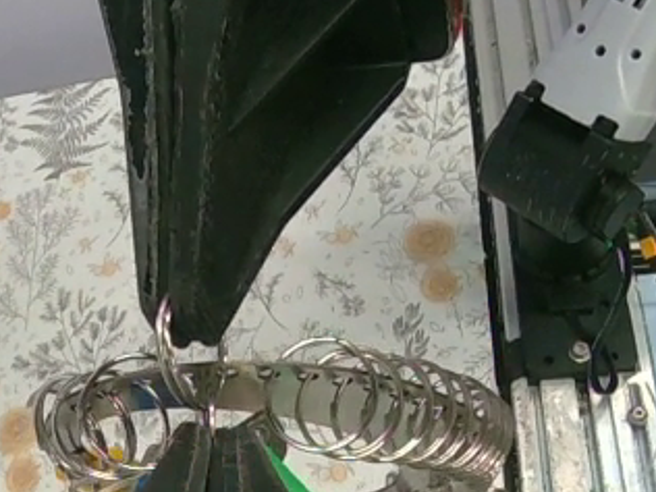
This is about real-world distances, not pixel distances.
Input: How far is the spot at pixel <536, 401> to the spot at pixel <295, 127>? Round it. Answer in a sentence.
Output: Measured in 3D, the distance from the spot at pixel <536, 401> to the spot at pixel <295, 127> is 44 centimeters.
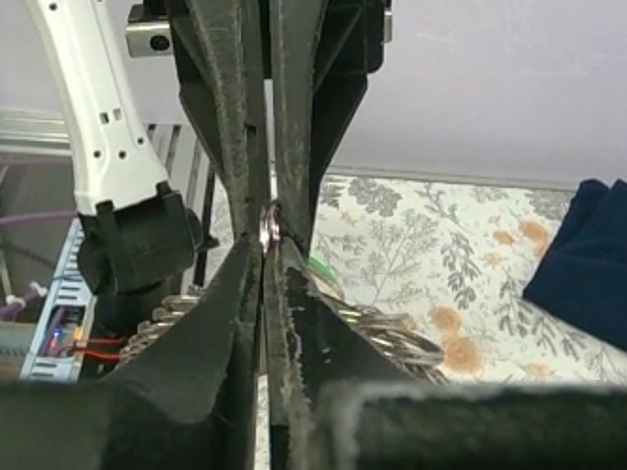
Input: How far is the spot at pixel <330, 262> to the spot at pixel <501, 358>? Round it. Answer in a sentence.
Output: Measured in 3D, the distance from the spot at pixel <330, 262> to the spot at pixel <501, 358> is 18 centimeters.
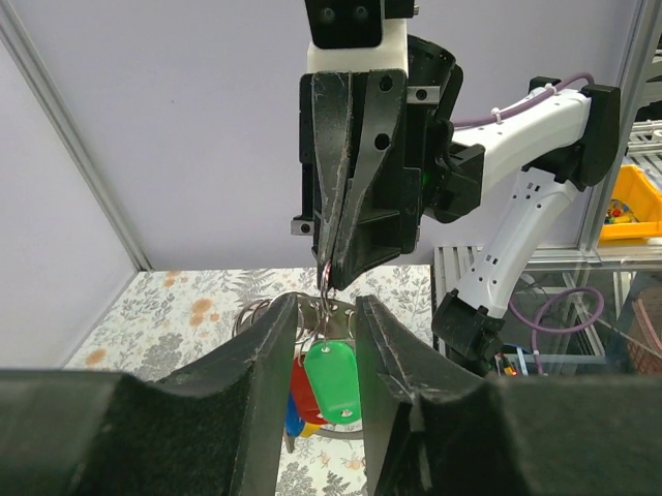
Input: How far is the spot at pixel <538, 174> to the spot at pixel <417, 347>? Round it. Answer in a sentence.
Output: Measured in 3D, the distance from the spot at pixel <538, 174> to the spot at pixel <417, 347> is 48 centimeters.
